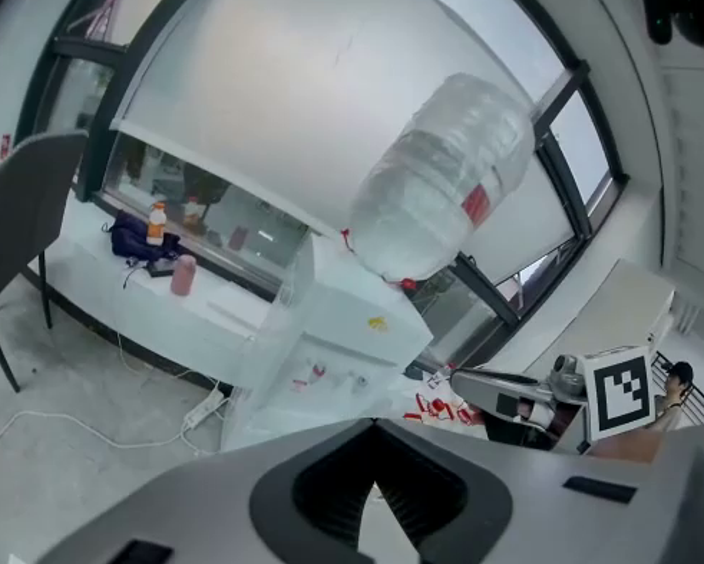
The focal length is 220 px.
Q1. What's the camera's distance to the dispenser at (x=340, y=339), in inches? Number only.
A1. 14.9

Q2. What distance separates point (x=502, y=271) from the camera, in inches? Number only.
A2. 48.2

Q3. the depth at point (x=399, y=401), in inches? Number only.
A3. 36.3

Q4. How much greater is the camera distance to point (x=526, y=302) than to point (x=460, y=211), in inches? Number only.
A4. 35.1

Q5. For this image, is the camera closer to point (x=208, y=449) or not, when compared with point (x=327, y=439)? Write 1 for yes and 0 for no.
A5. 0

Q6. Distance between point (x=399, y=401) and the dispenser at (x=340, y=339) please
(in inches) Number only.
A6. 29.7

